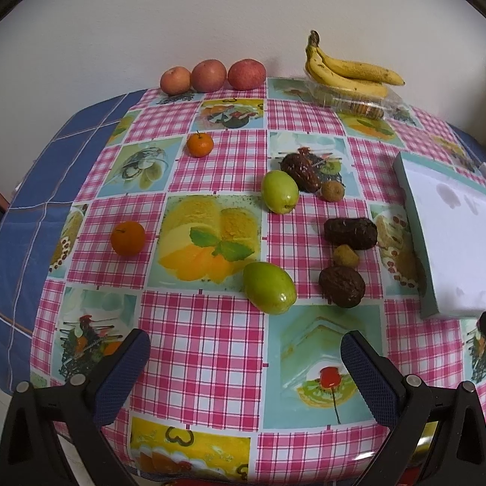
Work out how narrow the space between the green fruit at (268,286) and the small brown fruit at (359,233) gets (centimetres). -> 6.2
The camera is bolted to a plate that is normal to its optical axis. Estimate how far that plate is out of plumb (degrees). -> 62
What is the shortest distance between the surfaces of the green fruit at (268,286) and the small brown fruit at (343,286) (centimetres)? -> 2.7
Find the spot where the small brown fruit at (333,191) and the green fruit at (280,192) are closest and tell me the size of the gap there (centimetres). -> 3.4
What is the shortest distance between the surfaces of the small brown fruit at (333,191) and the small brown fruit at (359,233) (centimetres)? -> 3.5
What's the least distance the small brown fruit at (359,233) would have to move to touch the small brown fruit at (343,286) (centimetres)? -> 2.6
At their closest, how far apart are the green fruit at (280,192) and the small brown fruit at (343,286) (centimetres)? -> 7.0
